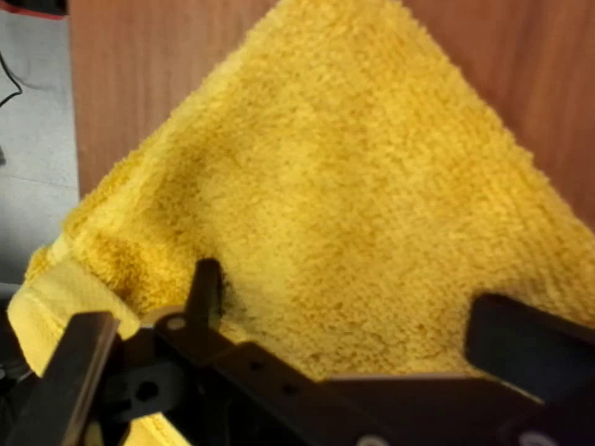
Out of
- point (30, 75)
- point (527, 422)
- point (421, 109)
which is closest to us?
point (527, 422)

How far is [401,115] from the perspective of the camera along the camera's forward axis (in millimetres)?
136

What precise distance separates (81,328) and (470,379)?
8.8 cm

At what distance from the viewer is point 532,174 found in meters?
0.135

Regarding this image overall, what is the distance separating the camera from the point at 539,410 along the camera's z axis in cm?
7.9

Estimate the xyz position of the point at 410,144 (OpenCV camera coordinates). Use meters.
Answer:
(0.033, -0.023, 0.137)

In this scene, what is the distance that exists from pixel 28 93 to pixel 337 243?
1183 mm

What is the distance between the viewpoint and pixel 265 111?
0.143 metres

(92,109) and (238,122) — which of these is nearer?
(238,122)

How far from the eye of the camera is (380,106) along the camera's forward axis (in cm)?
13.7

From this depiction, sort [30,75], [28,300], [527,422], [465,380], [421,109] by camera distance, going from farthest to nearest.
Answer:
[30,75] > [28,300] > [421,109] > [465,380] > [527,422]

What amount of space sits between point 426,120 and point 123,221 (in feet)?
0.338

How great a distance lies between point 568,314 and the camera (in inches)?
5.56

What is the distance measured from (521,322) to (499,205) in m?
0.034

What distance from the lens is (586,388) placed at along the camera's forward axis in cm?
8.8

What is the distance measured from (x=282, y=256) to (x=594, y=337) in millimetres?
86

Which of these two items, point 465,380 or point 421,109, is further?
point 421,109

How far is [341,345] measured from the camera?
0.157m

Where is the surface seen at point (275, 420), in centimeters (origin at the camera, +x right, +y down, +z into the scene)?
(-0.4, 3.4, 7.8)

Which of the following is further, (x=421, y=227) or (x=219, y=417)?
(x=421, y=227)

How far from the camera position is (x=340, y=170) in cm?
14.2

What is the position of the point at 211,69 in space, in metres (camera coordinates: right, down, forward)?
(-0.029, -0.051, 0.151)

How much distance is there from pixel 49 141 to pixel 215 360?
119.1 cm
